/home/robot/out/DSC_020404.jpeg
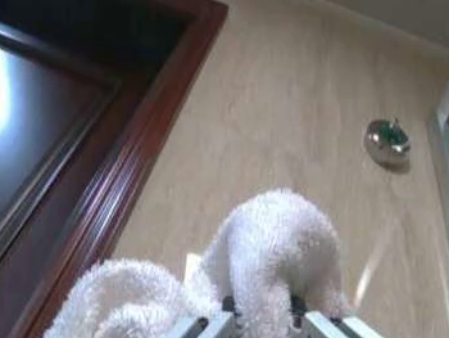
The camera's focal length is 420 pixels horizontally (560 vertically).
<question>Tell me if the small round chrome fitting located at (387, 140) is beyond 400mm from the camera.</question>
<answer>Yep.</answer>
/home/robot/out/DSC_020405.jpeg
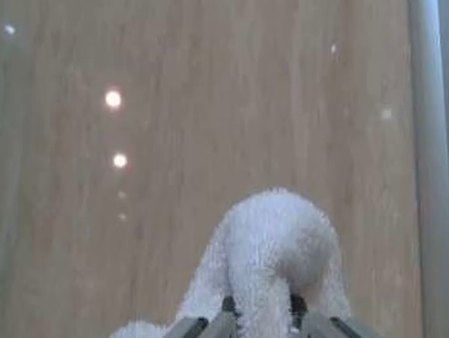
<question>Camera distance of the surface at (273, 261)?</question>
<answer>201mm.</answer>
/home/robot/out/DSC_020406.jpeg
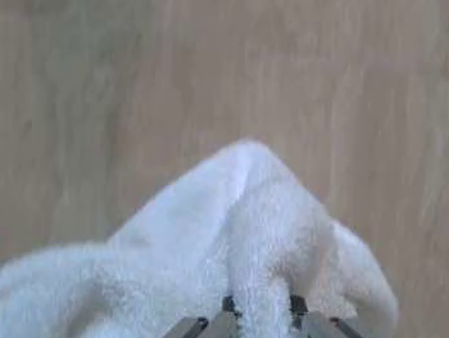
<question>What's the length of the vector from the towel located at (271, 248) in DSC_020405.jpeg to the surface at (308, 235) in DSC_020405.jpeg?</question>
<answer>22mm.</answer>
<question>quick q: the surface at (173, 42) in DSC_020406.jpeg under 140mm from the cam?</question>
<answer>Nope.</answer>
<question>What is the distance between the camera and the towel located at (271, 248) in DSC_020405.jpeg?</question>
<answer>202mm.</answer>
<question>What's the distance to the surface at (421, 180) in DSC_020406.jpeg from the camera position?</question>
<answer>326mm.</answer>
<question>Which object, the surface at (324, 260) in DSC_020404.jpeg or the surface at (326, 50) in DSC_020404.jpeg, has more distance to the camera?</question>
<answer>The surface at (326, 50) in DSC_020404.jpeg.</answer>
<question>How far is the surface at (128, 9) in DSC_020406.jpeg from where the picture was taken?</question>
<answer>309mm.</answer>
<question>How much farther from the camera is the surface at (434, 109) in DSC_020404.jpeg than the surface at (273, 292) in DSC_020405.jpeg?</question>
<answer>802mm.</answer>
